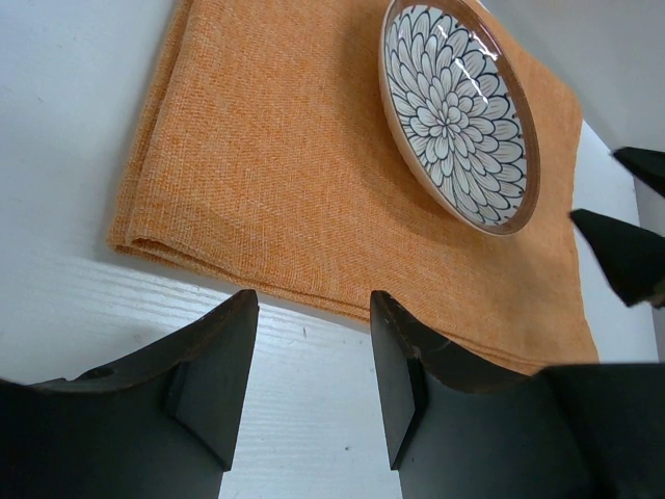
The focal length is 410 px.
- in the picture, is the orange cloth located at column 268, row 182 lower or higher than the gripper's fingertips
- higher
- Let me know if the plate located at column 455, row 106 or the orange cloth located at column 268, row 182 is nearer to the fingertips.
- the orange cloth
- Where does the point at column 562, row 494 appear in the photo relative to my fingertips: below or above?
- below
